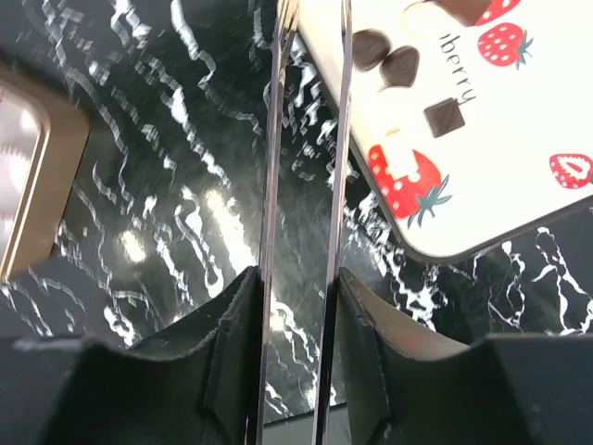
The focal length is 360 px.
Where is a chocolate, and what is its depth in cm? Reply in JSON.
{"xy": [372, 46], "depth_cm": 29.0}
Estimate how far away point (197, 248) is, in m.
0.37
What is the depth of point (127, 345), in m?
0.42
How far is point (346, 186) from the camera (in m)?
0.34
